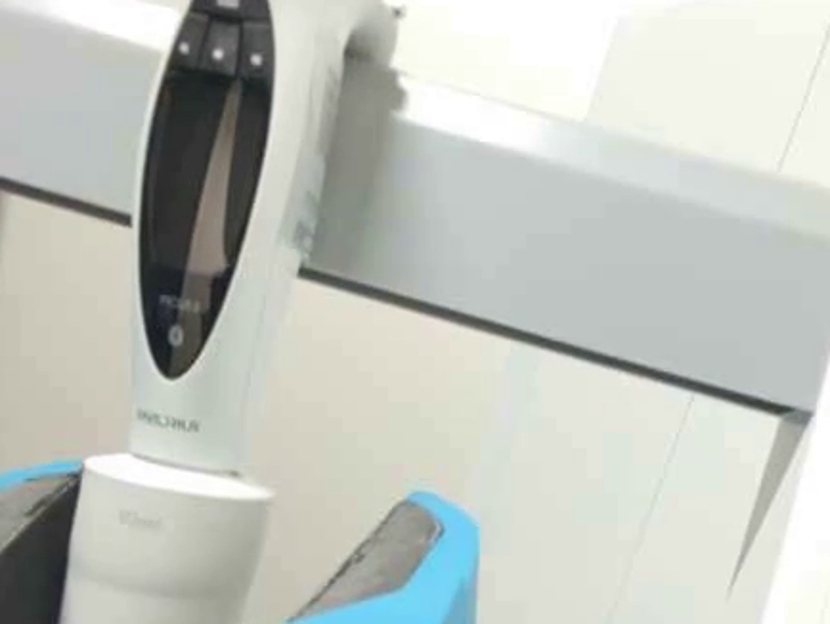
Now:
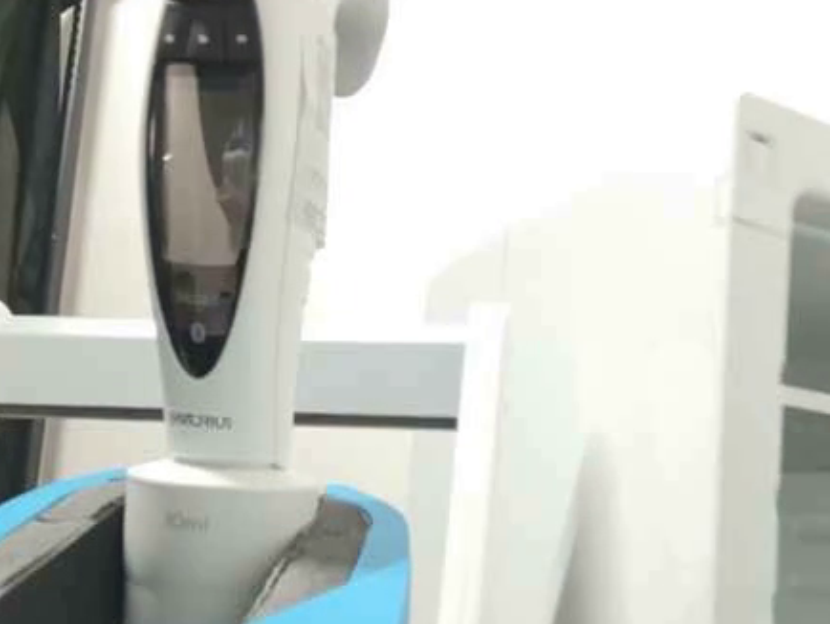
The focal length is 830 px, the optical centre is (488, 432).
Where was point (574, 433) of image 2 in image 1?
out of view
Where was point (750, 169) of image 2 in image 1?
out of view
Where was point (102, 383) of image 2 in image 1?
[55, 136]
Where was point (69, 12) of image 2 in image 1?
out of view
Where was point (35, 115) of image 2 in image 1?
out of view
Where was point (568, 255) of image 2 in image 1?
out of view
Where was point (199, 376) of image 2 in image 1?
moved
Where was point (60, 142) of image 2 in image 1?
out of view
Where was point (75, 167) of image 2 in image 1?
out of view
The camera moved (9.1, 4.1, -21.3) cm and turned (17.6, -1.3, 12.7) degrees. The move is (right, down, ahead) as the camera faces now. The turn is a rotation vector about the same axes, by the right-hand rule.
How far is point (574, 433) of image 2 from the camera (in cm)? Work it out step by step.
Match in image 1: out of view, so can't triangulate
Depth by eye ≈ 43.9 cm
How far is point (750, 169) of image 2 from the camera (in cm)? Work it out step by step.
Match in image 1: out of view, so can't triangulate
Depth by eye ≈ 35.8 cm
